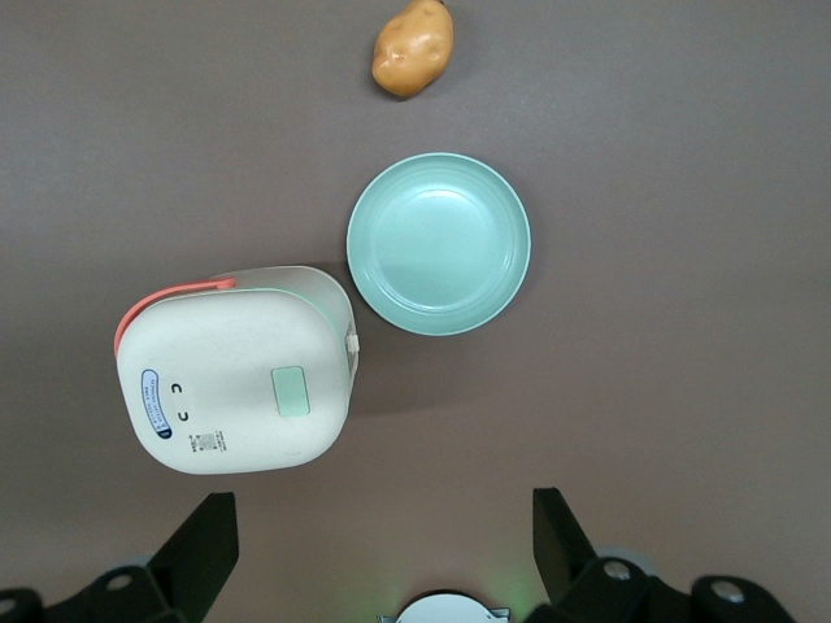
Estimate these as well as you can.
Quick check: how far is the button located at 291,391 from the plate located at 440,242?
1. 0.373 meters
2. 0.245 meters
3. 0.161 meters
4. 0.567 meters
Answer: 2.
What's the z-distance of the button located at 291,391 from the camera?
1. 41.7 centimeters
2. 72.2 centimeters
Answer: 1.
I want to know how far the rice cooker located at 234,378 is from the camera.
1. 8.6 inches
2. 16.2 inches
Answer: 2.
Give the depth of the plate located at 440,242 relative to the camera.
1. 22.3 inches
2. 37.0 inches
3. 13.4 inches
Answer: 1.
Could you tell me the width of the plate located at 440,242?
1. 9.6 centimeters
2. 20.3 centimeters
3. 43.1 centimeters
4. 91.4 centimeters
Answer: 2.
